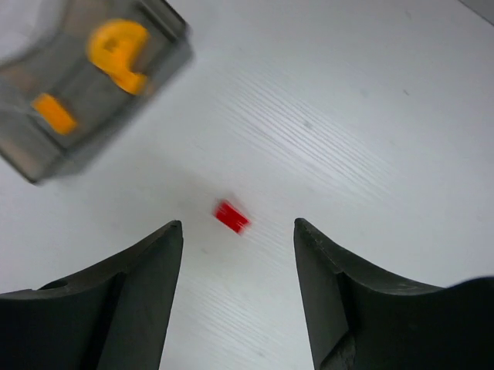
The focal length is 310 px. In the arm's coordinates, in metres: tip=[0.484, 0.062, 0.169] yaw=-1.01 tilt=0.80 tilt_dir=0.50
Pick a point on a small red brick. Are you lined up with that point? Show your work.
Small red brick: pixel (231, 216)
Where the gripper would land if lowered straight down: (234, 196)
Offset right in the image ≈ -0.002 m
Offset up in the image ≈ -0.019 m
Image right, in the arm's axes = (cos(yaw), sin(yaw)) = (cos(-1.01), sin(-1.01)) = (0.532, -0.847)
Image up, in the arm's axes = (-sin(yaw), cos(yaw)) = (0.847, 0.532)
Move = offset right · image right + offset up · image up = -0.002 · (0.532, -0.847) + (-0.019) · (0.847, 0.532) = (-0.017, -0.008) m
Goal = tip + move = (0.484, 0.062) + (-0.017, -0.008) = (0.467, 0.054) m
Length of the move = √((-0.017)² + (-0.008)²) = 0.019 m
Lined up (within 0.02 m)? 0.019 < 0.02, so yes
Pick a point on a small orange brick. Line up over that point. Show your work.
Small orange brick: pixel (54, 113)
Where the gripper would land if lowered straight down: (234, 196)
Offset right in the image ≈ -0.157 m
Offset up in the image ≈ 0.077 m
Image right, in the arm's axes = (cos(yaw), sin(yaw)) = (cos(-1.01), sin(-1.01)) = (0.532, -0.847)
Image up, in the arm's axes = (-sin(yaw), cos(yaw)) = (0.847, 0.532)
Move = offset right · image right + offset up · image up = -0.157 · (0.532, -0.847) + 0.077 · (0.847, 0.532) = (-0.018, 0.174) m
Goal = tip + move = (0.484, 0.062) + (-0.018, 0.174) = (0.466, 0.236) m
Length of the move = √((-0.018)² + 0.174²) = 0.175 m
Lined up before the move (within 0.02 m)? 0.175 ≥ 0.02, so no
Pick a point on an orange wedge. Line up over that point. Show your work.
Orange wedge: pixel (117, 52)
Where the gripper would land if lowered straight down: (234, 196)
Offset right in the image ≈ -0.095 m
Offset up in the image ≈ 0.125 m
Image right, in the arm's axes = (cos(yaw), sin(yaw)) = (cos(-1.01), sin(-1.01)) = (0.532, -0.847)
Image up, in the arm's axes = (-sin(yaw), cos(yaw)) = (0.847, 0.532)
Move = offset right · image right + offset up · image up = -0.095 · (0.532, -0.847) + 0.125 · (0.847, 0.532) = (0.055, 0.147) m
Goal = tip + move = (0.484, 0.062) + (0.055, 0.147) = (0.539, 0.209) m
Length of the move = √(0.055² + 0.147²) = 0.157 m
Lined up before the move (within 0.02 m)? 0.157 ≥ 0.02, so no
